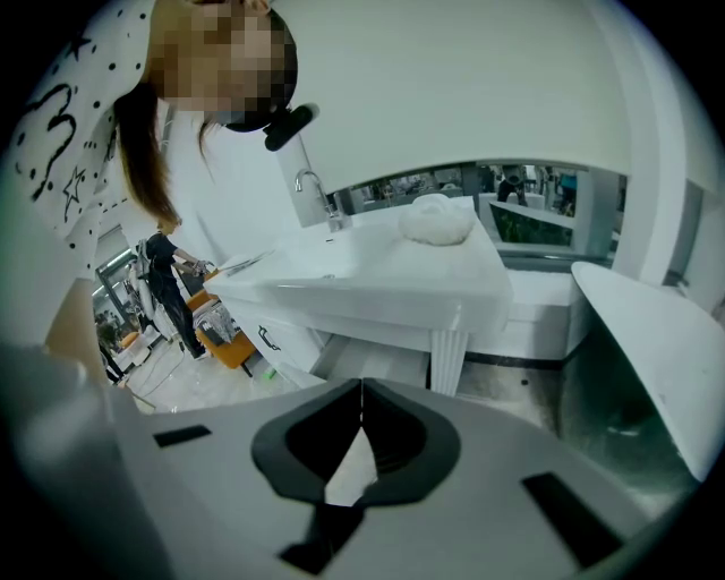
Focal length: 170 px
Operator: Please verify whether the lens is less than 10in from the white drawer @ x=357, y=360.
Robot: No.
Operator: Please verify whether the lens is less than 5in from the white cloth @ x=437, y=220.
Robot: No.
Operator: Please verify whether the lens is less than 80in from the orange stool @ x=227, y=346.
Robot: Yes.
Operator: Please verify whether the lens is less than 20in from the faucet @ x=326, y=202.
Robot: No.
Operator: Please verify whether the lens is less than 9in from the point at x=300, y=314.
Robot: No.
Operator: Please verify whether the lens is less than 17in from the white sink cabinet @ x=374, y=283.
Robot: Yes.
